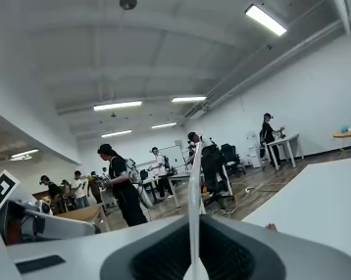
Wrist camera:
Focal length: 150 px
**Question:** Is point (x=94, y=68) further away from the camera than point (x=70, y=103)?
**Answer:** No

**Question:** Is point (x=258, y=112) further away from the camera than point (x=235, y=195)?
**Answer:** Yes

**Question:** Is point (x=225, y=116) further away from the camera than point (x=130, y=133)?
**Answer:** No

